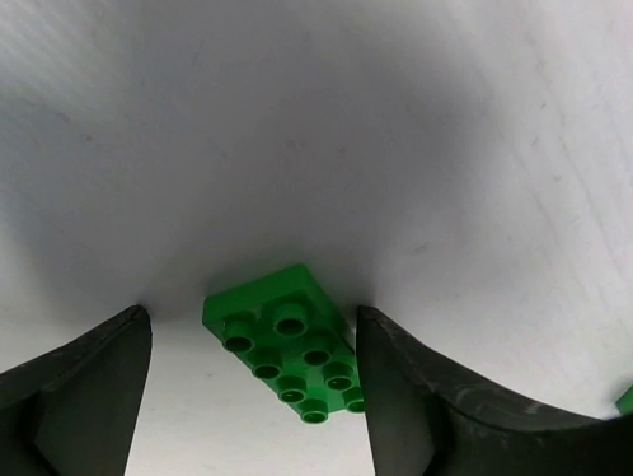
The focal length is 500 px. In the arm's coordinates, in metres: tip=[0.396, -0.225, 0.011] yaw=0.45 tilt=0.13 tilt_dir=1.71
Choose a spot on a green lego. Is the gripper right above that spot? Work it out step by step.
Green lego: pixel (282, 326)
Spot straight below the gripper: (250, 316)
Gap right in the picture: about 0.008 m
Gap up in the picture: about 0.010 m
Picture right, in the arm's axes = (cos(yaw), sin(yaw)) = (cos(0.45), sin(0.45)) = (0.900, 0.435)
Picture up, in the arm's axes = (-sin(yaw), cos(yaw)) = (-0.435, 0.900)
Move = gap right * picture right + gap up * picture up = 0.008 * (0.900, 0.435) + 0.010 * (-0.435, 0.900) = (0.003, 0.012) m
Target = tip + move = (0.396, -0.225) + (0.003, 0.012) = (0.399, -0.213) m
Length of the move = sqrt(0.003^2 + 0.012^2) = 0.012 m
Lined up (within 0.02 m)? 0.012 < 0.02, so yes
